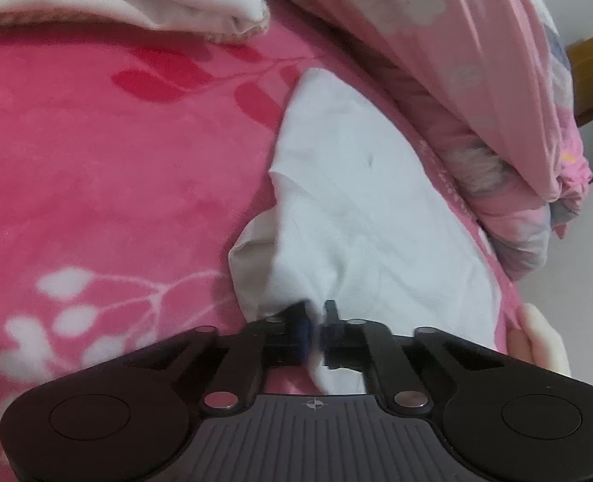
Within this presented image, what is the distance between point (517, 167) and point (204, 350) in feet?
2.003

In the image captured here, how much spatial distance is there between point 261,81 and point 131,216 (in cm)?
17.6

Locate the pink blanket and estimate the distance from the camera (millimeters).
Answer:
[100,189], 113 millimeters

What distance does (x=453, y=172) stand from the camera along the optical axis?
56.7 cm

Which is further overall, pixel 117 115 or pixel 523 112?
pixel 523 112

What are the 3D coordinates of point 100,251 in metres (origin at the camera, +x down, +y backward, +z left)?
(0.004, -0.105, 0.074)

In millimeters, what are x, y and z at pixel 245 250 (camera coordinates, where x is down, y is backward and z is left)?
(4, -145, 23)

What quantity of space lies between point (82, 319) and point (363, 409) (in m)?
0.093

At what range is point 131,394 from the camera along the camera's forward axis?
0.200ft

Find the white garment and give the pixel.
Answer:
(358, 207)

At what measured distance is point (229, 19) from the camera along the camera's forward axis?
17.1 cm

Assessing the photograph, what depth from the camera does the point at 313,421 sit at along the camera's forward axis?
0.189ft

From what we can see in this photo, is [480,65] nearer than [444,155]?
Yes

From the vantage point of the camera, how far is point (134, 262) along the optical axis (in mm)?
115

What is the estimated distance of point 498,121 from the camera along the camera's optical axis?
39.3 centimetres

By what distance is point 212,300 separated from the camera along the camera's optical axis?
13.6 centimetres

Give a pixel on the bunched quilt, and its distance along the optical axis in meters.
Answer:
(465,77), 0.345 meters

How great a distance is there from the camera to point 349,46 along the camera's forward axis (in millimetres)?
436

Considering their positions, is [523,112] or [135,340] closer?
[135,340]

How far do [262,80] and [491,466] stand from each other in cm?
27.6
